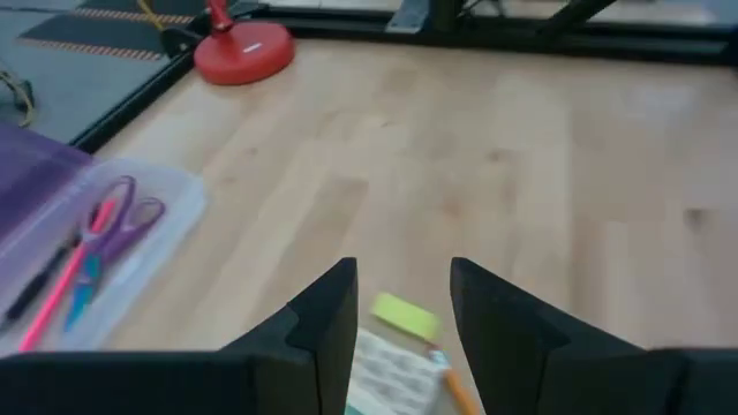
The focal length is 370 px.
(1) As a diptych made by cutting this image in two, which panel omits the black pen @ [35, 287], left or right?
Solution: Right
(2) With y measured upward from the image's bottom edge, is the y of the black pen @ [35, 287] less than the y of the purple-handled scissors @ [136, 213]?
Solution: Yes
(3) Suppose you stand behind the camera facing the same way. Which shoulder, left or right, is the black pen @ [35, 287] farther from?
Solution: Right
(4) Which side of the photo, bottom or top, should a crop start from so that the black pen @ [35, 287] disappears before the purple-handled scissors @ [136, 213]?
Solution: Bottom
